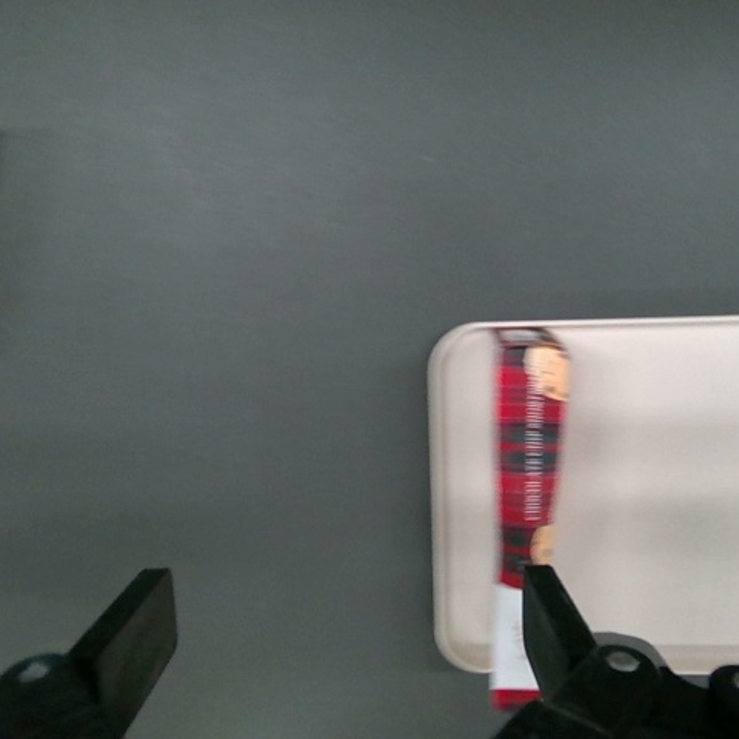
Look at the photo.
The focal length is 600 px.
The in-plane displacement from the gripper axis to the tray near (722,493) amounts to 243 millimeters right and 67 millimeters down.
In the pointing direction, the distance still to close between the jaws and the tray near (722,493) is 235 millimeters.
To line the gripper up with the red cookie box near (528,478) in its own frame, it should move 101 millimeters right and 44 millimeters down.
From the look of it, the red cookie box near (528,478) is 369 millimeters from the camera.
